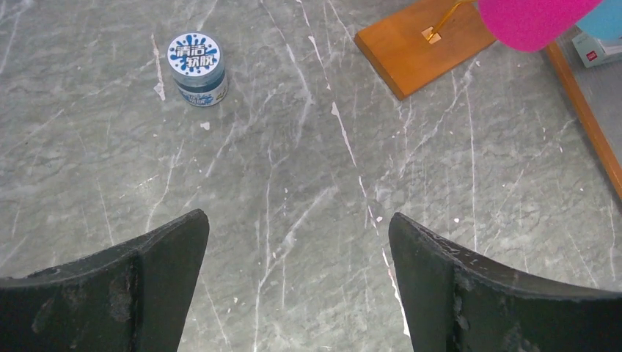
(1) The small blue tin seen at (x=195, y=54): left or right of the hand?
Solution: left
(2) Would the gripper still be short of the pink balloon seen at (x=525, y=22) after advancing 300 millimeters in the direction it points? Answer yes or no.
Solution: No.
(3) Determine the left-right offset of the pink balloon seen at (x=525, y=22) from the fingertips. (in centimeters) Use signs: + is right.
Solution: 20.1
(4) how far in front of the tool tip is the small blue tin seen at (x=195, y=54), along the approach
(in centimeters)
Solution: 25.7
